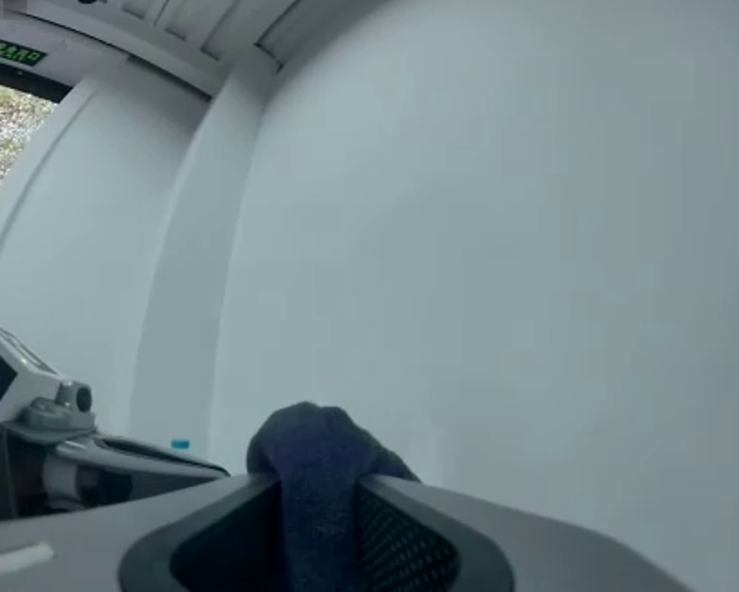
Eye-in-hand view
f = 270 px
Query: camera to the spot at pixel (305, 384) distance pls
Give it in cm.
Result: Close to 41.2 cm.
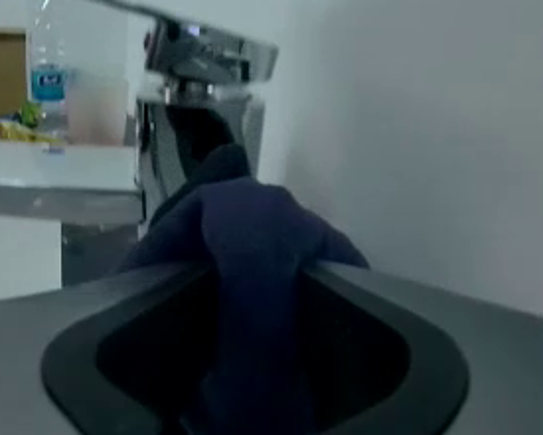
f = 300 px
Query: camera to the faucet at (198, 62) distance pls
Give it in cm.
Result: Close to 9.5 cm.
